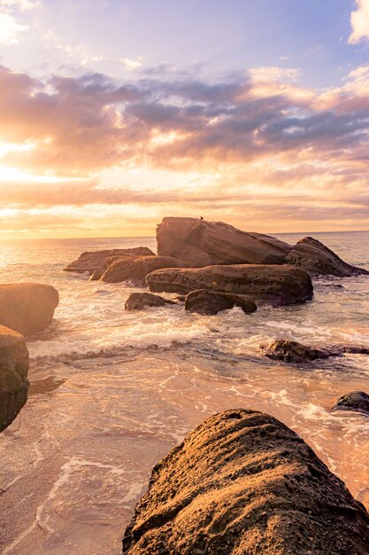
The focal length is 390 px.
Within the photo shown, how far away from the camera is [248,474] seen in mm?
3670

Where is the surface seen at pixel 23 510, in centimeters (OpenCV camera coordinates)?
(-212, 306, 508)

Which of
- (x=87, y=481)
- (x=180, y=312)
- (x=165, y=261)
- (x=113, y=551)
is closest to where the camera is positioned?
(x=113, y=551)

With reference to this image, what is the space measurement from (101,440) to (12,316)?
960 cm

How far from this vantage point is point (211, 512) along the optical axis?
3.26 meters

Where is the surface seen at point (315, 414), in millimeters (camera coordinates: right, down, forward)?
(2828, 2952, 8336)

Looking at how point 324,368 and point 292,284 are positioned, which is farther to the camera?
point 292,284

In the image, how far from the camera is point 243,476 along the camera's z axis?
3.66m

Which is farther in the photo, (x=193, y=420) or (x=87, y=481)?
(x=193, y=420)

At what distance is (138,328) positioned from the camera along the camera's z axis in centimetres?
1611

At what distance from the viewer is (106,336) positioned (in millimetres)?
15055

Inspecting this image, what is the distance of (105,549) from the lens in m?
4.40

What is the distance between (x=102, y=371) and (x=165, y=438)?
179 inches

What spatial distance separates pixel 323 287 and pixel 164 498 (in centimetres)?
2677

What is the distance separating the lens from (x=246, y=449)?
4.05m

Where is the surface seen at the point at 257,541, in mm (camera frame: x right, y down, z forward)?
(542, 1943, 2850)

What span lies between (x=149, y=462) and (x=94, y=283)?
2952 cm

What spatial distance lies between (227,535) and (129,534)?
172 centimetres

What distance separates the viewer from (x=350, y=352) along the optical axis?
13.0m

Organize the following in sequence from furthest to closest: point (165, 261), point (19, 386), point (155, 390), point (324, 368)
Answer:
point (165, 261)
point (324, 368)
point (155, 390)
point (19, 386)

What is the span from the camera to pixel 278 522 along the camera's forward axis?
9.62 ft

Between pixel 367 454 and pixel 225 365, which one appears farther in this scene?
pixel 225 365

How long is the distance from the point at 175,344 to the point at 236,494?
1079 cm
